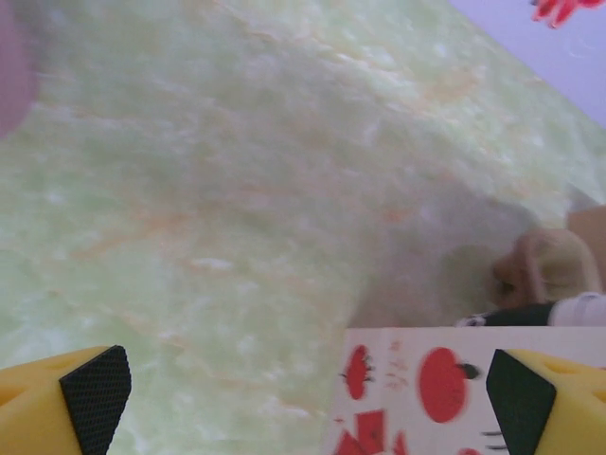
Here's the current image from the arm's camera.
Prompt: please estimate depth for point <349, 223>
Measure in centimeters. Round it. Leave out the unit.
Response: 33

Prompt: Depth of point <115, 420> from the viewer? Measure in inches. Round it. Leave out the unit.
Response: 3

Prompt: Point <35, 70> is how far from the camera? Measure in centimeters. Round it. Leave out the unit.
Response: 25

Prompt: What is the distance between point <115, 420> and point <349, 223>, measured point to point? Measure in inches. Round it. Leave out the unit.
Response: 10

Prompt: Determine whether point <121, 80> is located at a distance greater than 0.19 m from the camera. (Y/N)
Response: Y

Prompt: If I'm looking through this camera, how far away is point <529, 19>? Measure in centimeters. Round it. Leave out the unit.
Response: 47

